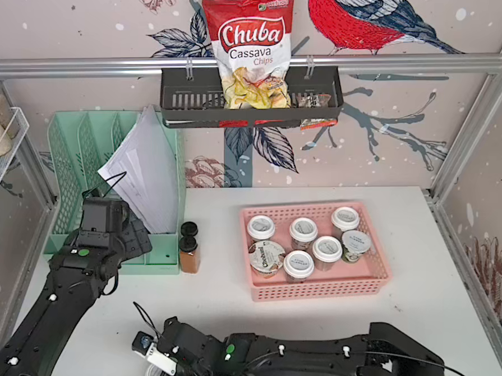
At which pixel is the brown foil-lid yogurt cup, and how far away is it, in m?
(266, 258), 1.017 m
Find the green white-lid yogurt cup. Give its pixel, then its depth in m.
(355, 242), 1.034 m
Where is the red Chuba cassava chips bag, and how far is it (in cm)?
(253, 78), 87.0 cm
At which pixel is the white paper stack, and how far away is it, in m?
(142, 166), 0.972 m
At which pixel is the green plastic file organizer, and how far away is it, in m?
(80, 144), 1.027 m
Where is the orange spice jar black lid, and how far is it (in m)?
(189, 254), 1.000 m
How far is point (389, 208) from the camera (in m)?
1.22
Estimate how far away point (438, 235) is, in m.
1.14
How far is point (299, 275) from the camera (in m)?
0.98
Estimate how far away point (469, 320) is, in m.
0.98
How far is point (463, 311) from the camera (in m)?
0.98
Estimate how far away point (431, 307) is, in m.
0.99
